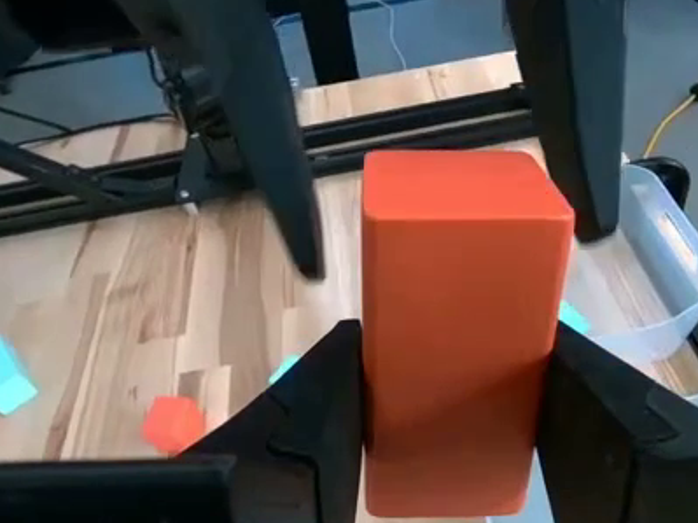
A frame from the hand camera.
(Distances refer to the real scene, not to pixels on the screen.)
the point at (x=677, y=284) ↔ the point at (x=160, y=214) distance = 21.1 inches
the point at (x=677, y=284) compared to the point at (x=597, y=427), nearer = The point at (x=597, y=427)
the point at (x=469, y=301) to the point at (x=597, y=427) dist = 1.0 inches
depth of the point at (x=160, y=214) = 25.8 inches
